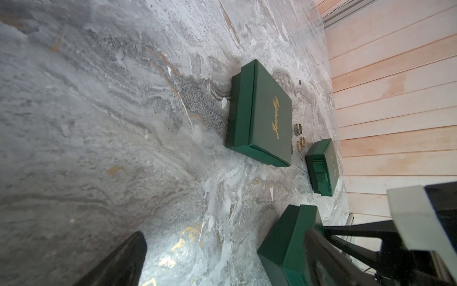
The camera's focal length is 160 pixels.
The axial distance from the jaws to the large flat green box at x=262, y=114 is 8.7 centimeters.
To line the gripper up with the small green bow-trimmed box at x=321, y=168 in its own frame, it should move 17.9 centimeters right and 8.0 centimeters down.
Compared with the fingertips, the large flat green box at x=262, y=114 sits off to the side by 3.6 centimeters right.
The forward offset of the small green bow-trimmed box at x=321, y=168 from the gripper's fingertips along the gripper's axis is 18.4 centimeters.
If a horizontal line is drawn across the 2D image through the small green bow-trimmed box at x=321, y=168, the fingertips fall below it.
